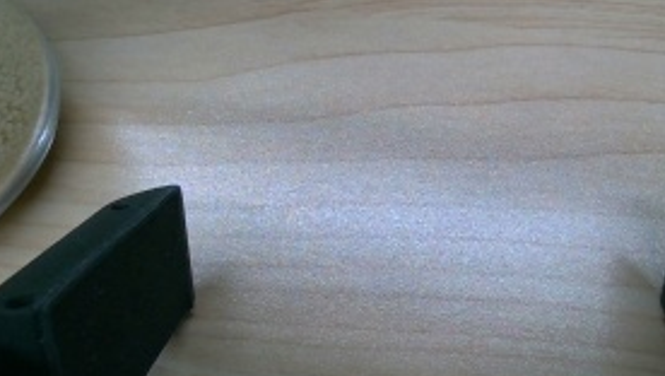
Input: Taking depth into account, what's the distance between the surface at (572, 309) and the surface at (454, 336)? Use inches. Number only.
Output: 1
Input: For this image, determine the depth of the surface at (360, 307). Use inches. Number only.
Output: 4
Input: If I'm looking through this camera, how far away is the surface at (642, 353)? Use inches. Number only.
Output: 4
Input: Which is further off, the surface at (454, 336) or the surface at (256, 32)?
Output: surface at (256, 32)
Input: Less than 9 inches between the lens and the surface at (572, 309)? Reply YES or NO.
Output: YES
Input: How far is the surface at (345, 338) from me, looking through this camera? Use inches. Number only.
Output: 4
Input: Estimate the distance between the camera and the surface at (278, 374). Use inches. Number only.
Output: 4
